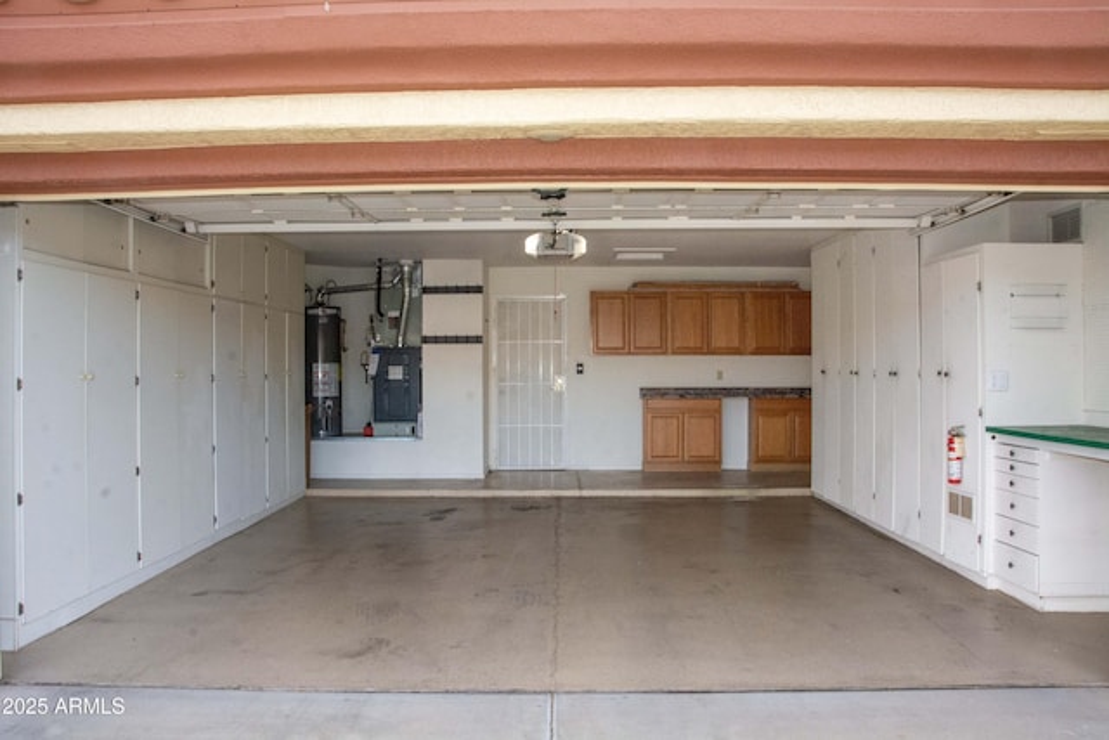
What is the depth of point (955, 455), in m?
4.734
